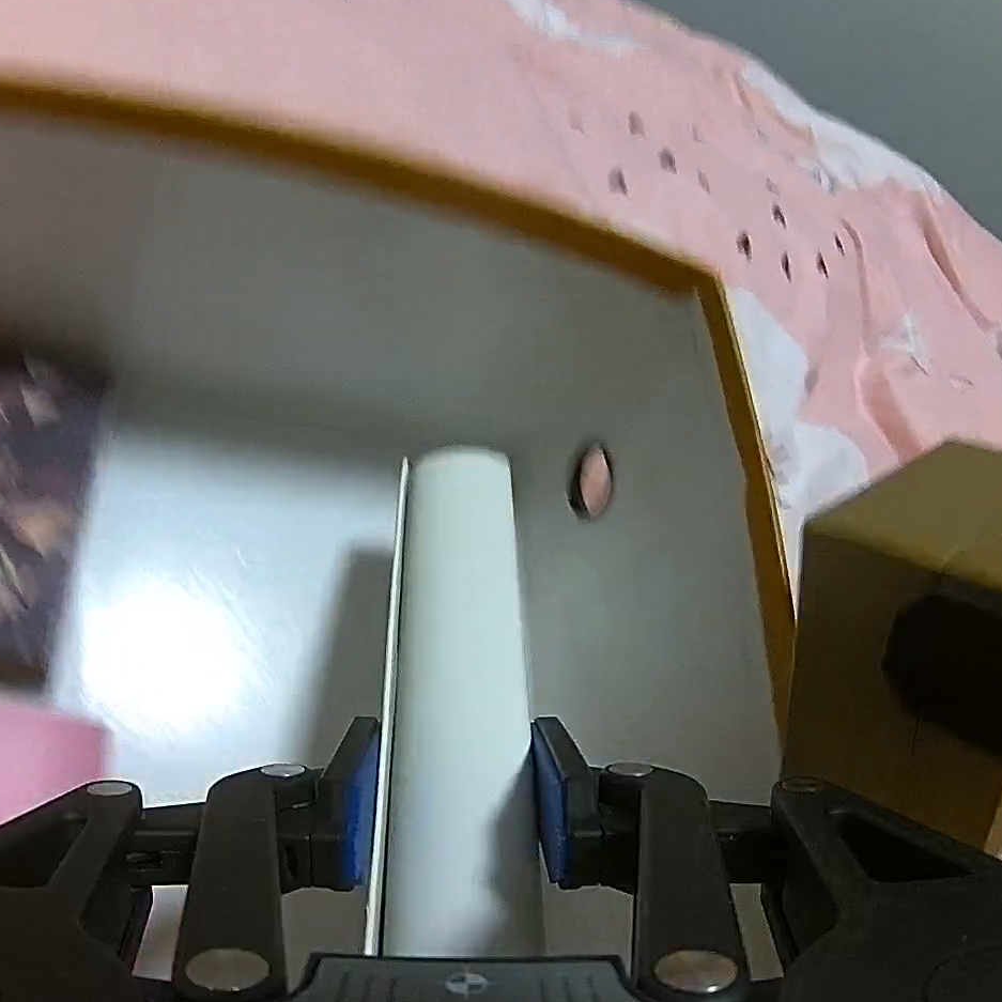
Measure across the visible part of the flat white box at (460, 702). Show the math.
Actual size ~ 2.9 cm
Edge pixels: (385, 702), (530, 702)
Size in pixels = 530 - 385 = 145 px
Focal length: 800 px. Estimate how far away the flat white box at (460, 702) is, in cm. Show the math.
Depth = focal length * actual size / size in pixels = 800 * 2.9 / 145 = 16.0 cm
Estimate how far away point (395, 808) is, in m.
0.136
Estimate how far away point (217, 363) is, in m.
0.214
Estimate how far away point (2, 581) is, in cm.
17.4
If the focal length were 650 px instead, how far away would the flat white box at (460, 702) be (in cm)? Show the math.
Depth = focal length * actual size / size in pixels = 650 * 2.9 / 145 = 13.0 cm
